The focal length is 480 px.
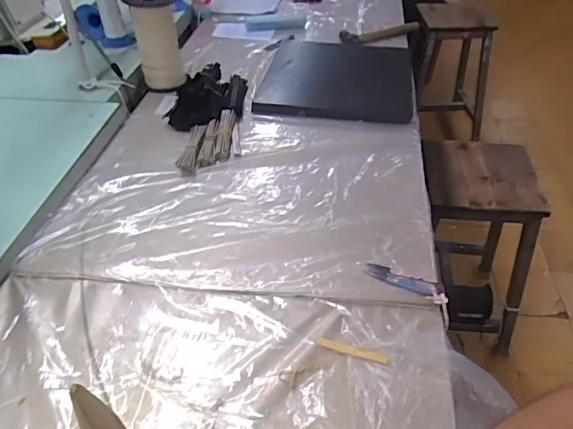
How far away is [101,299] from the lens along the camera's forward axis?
57.3 cm

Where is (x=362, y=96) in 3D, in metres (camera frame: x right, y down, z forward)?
(0.146, -0.226, 0.907)

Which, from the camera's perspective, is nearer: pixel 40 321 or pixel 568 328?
pixel 40 321

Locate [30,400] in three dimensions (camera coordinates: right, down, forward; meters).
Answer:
(-0.246, 0.181, 0.480)

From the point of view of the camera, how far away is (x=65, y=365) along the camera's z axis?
0.506 m

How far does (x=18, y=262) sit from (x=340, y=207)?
41.8cm

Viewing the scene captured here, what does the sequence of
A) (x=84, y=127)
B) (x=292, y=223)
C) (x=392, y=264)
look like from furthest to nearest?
(x=84, y=127), (x=292, y=223), (x=392, y=264)

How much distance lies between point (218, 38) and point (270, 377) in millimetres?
866

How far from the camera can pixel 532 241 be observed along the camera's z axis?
1.057 m

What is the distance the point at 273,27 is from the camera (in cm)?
118.9

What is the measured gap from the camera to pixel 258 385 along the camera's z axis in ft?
1.604

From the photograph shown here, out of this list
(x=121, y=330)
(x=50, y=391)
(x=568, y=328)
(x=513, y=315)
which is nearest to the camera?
(x=50, y=391)

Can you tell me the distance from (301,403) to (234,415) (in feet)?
0.216

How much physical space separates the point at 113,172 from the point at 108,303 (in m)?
0.262

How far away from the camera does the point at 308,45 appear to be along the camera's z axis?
1.082 meters

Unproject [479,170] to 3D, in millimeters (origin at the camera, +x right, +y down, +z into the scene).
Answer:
(460, -105, 1102)

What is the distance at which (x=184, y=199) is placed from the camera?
70.7 cm

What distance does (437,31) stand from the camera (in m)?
1.784

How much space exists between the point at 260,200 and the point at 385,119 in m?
0.310

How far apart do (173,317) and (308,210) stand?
244 mm

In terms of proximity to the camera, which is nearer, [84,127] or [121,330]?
[121,330]

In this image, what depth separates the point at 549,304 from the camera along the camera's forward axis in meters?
1.414

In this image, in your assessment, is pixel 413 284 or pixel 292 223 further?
pixel 292 223
